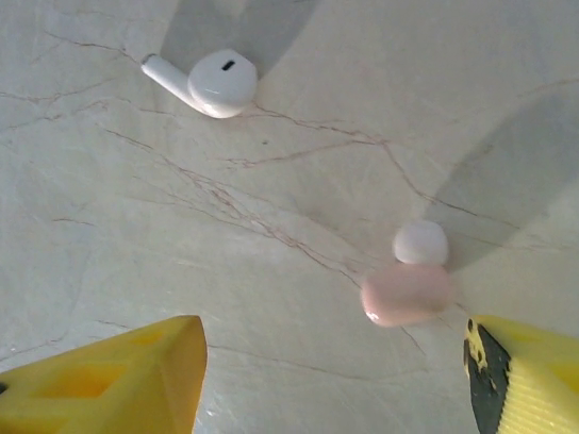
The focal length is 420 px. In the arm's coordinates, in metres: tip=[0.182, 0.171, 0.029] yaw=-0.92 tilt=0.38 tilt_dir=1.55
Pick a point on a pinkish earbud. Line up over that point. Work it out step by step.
Pinkish earbud: at (407, 290)
Going straight down, the gripper lands at: (357, 292)
Offset right in the image: about 0.014 m
Offset up in the image: about 0.002 m
Image right, in the arm's axes = (cos(yaw), sin(yaw)) = (cos(-0.92), sin(-0.92)) = (0.606, -0.796)
Image up, in the arm's axes = (-sin(yaw), cos(yaw)) = (0.796, 0.606)
Move = offset right * image right + offset up * image up = 0.014 * (0.606, -0.796) + 0.002 * (0.796, 0.606) = (0.010, -0.010) m
Goal = tip + move = (0.182, 0.171) + (0.010, -0.010) = (0.192, 0.161) m
Length of the move = sqrt(0.010^2 + (-0.010)^2) = 0.014 m
Lined up already (within 0.02 m)? 0.014 < 0.02, so yes
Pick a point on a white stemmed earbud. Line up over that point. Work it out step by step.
White stemmed earbud: at (210, 83)
Going straight down, the gripper lands at: (357, 292)
Offset right in the image: about -0.032 m
Offset up in the image: about 0.055 m
Image right, in the arm's axes = (cos(yaw), sin(yaw)) = (cos(-0.92), sin(-0.92)) = (0.606, -0.796)
Image up, in the arm's axes = (-sin(yaw), cos(yaw)) = (0.796, 0.606)
Move = offset right * image right + offset up * image up = -0.032 * (0.606, -0.796) + 0.055 * (0.796, 0.606) = (0.024, 0.059) m
Goal = tip + move = (0.182, 0.171) + (0.024, 0.059) = (0.206, 0.230) m
Length of the move = sqrt(0.024^2 + 0.059^2) = 0.064 m
Lined up already (within 0.02 m)? 0.064 >= 0.02, so no
